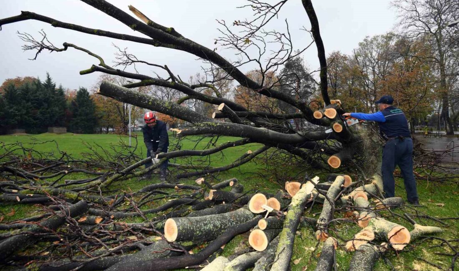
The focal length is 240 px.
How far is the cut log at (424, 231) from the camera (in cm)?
253.7
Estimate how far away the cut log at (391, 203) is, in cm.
321.7
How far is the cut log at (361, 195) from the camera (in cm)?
315.0
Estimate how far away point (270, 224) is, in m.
2.500
